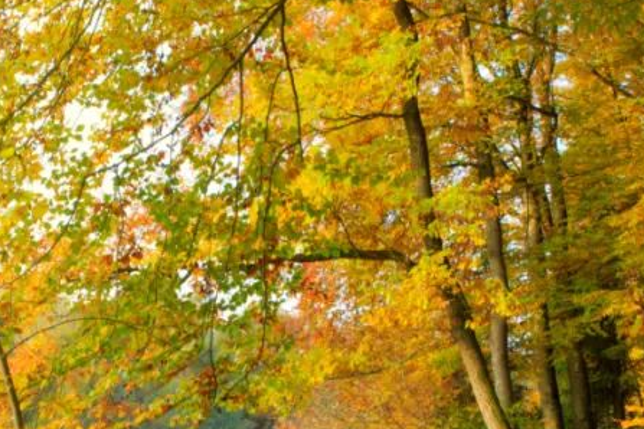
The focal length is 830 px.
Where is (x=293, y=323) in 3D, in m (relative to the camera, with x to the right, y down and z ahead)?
(-0.46, 1.67, 12.65)

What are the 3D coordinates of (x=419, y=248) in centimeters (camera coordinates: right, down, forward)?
(110, 42, 988)

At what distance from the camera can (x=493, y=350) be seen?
12079mm

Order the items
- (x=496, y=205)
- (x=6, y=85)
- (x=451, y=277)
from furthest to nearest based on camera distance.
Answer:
(x=496, y=205), (x=451, y=277), (x=6, y=85)

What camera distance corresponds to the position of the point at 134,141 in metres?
3.93

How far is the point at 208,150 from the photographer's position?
453 cm

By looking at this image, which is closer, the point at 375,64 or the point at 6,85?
the point at 6,85

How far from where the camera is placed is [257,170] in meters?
3.91

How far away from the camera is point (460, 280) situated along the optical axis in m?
9.23

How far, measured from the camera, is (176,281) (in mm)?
4040

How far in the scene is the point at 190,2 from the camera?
4.10 meters

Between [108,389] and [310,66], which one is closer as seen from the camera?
[108,389]

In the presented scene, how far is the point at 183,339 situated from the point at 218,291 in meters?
0.31

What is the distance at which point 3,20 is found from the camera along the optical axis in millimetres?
3669

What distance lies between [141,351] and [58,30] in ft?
4.98

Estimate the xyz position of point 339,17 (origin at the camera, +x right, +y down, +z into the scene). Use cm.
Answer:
(16, -235, 1059)

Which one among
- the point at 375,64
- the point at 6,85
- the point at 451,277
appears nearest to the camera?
the point at 6,85

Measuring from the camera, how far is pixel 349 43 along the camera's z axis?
823 cm

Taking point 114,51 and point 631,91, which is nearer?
point 114,51

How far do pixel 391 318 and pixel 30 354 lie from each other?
4989mm

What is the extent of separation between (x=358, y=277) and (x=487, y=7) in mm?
3844

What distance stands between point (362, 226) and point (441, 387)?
6421 mm

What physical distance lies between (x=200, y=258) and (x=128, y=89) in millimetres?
895
